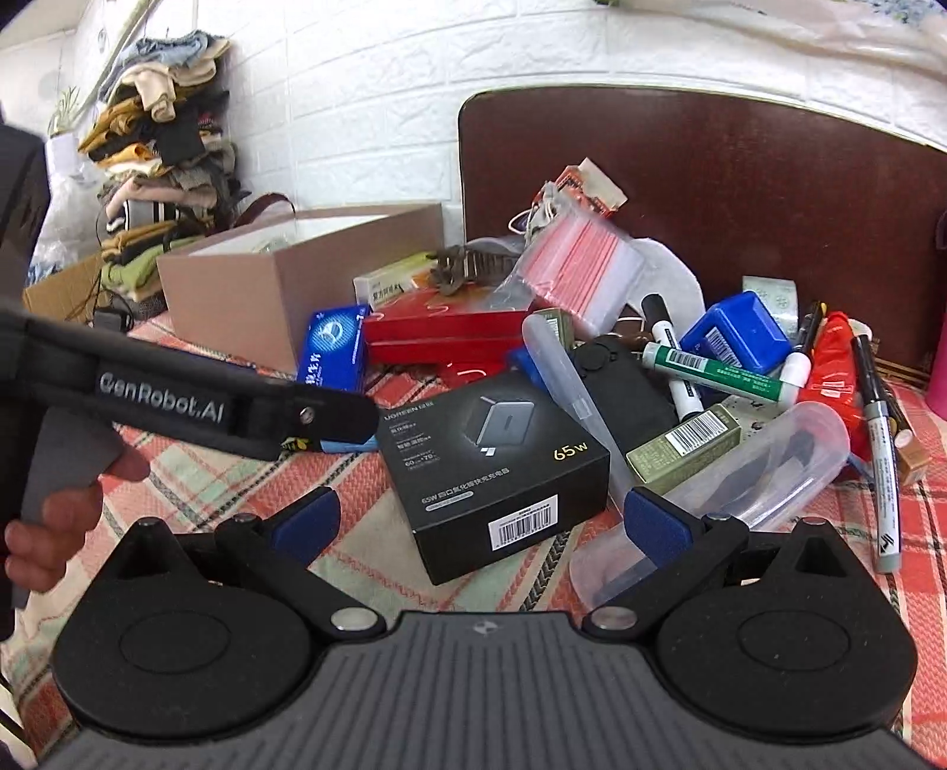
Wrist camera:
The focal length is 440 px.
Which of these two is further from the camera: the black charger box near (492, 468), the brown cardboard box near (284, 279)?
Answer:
the brown cardboard box
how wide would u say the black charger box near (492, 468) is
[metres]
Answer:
0.099 metres
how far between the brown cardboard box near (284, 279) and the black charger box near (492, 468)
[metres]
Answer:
0.256 metres
